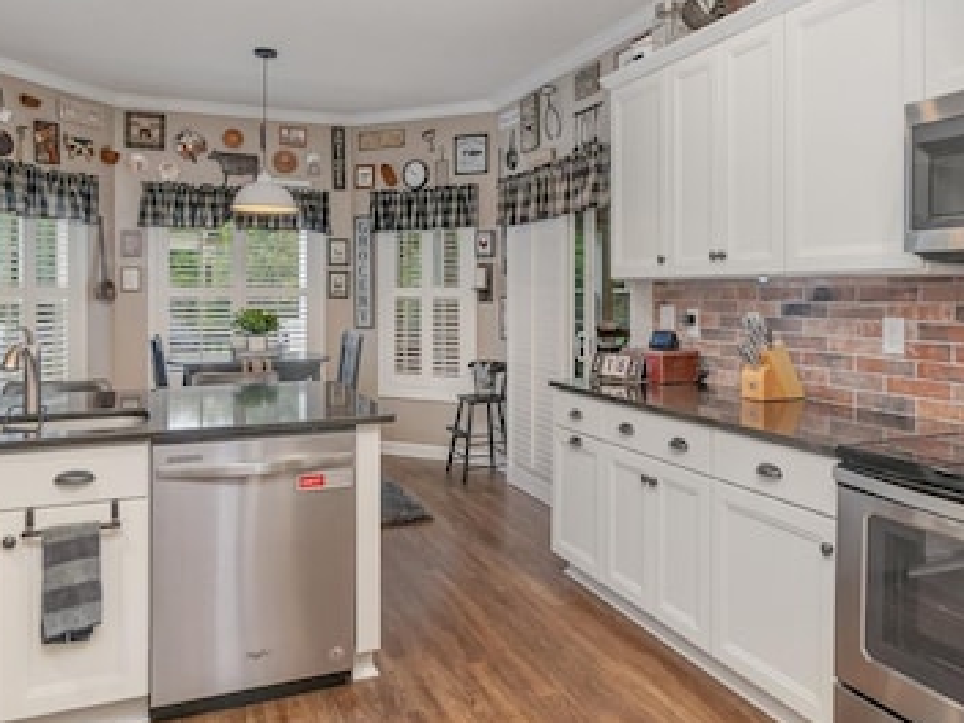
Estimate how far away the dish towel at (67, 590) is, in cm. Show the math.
Edge pixels: (71, 524), (71, 643)
Actual size ≈ 34.0 cm
Apparent size = 643 − 524 = 119 px
Focal length ≈ 820 px
Depth = focal length × actual size ÷ apparent size = 820 × 34.0 ÷ 119 = 234.3 cm
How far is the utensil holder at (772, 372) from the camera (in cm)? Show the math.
Edge pixels: (740, 384), (802, 384)
Actual size ≈ 23.2 cm
Apparent size = 802 − 740 = 62 px
Depth = focal length × actual size ÷ apparent size = 820 × 23.2 ÷ 62 = 306.8 cm
